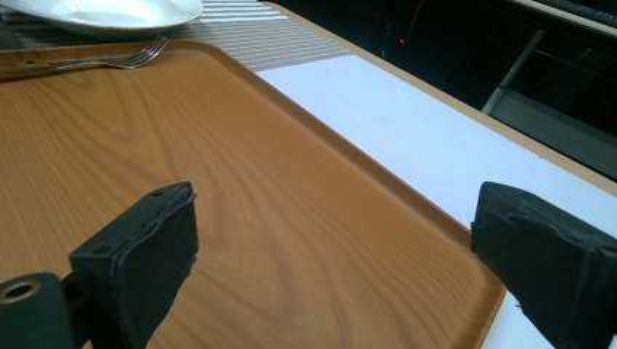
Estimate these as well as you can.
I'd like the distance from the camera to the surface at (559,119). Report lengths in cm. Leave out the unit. 149.2
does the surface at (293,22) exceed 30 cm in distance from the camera yes
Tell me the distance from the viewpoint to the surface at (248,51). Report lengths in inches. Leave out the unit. 16.0
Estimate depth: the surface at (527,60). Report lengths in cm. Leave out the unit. 143.8
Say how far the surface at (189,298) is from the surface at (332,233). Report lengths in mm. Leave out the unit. 93
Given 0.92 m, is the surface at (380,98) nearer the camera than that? yes
